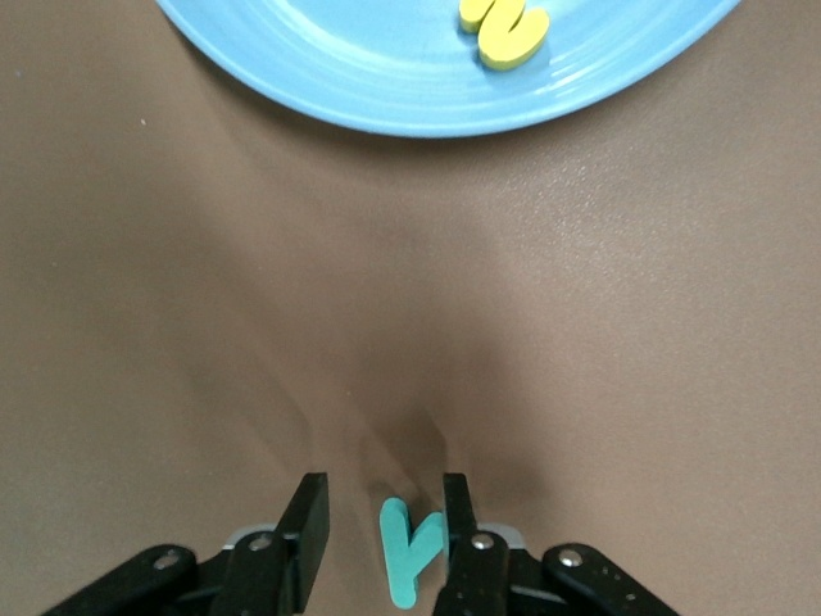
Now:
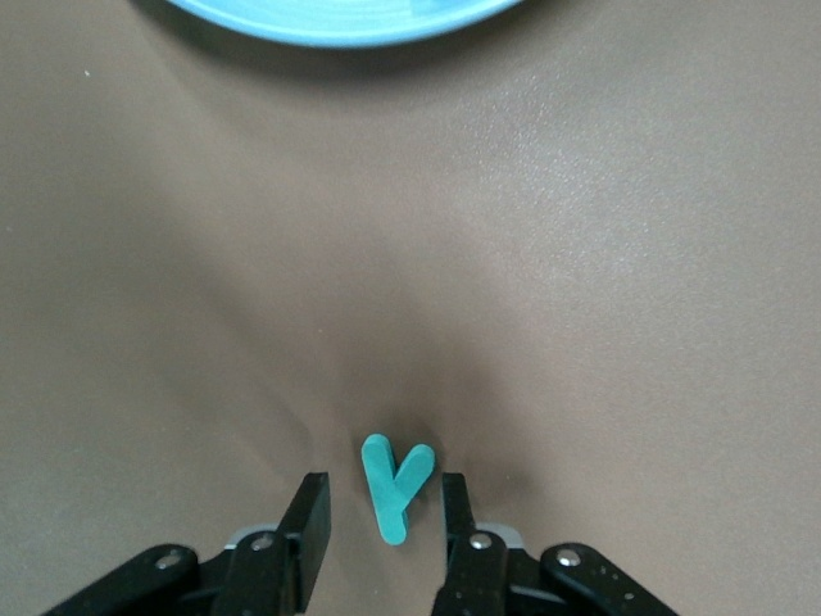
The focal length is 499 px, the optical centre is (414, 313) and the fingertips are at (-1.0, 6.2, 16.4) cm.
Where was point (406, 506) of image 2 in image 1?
[418, 573]
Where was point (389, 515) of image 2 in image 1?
[401, 581]
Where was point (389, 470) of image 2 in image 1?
[405, 537]
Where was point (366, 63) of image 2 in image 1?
[420, 150]
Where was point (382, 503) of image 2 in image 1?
[396, 568]
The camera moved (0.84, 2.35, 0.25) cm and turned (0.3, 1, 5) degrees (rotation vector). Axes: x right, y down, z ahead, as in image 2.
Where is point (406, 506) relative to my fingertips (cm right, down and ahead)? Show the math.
Match in image 1: (418, 573)
Lens distortion: small
With the camera's turn undone = (418, 573) rotated by (-0.3, -1, -5) degrees = (432, 575)
Parallax in y = 575 - 506 = 69 px
Pixels from centre = 575 - 313 = 262 px
Depth = (focal length * move down - pixels from centre * move ahead) / parallax = (499 * 2.35 - 262 * 0.25) / 69 = (1172.65 - 65.5) / 69 = 1107.15 / 69 = 16.0 cm
Right of the camera = (x - centre x) * depth / focal length = (406 - 414) * 16.0 / 499 = -0.3 cm
Down from the camera = (y - centre y) * depth / focal length = (506 - 313) * 16.0 / 499 = 6.2 cm
From the fingertips = (right, down, depth) - fingertips = (-0.3, 6.2, 16.0) - (-1.0, 6.2, 16.4) = (0.7, 0.0, -0.4) cm
Between the fingers? yes
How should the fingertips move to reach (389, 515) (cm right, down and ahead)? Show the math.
Match in image 1: (401, 581)
Lens distortion: small
With the camera's turn undone = (401, 581) rotated by (-0.3, -1, -5) degrees = (416, 585)
Parallax in y = 585 - 515 = 70 px
Pixels from centre = 585 - 313 = 272 px
Depth = (focal length * move down - pixels from centre * move ahead) / parallax = (499 * 2.35 - 272 * 0.25) / 70 = (1172.65 - 68) / 70 = 1104.65 / 70 = 15.8 cm
Right of the camera = (x - centre x) * depth / focal length = (389 - 414) * 15.8 / 499 = -0.8 cm
Down from the camera = (y - centre y) * depth / focal length = (515 - 313) * 15.8 / 499 = 6.4 cm
From the fingertips = (right, down, depth) - fingertips = (-0.8, 6.4, 15.8) - (-1.0, 6.2, 16.4) = (0.2, 0.2, -0.6) cm
Between the fingers? yes
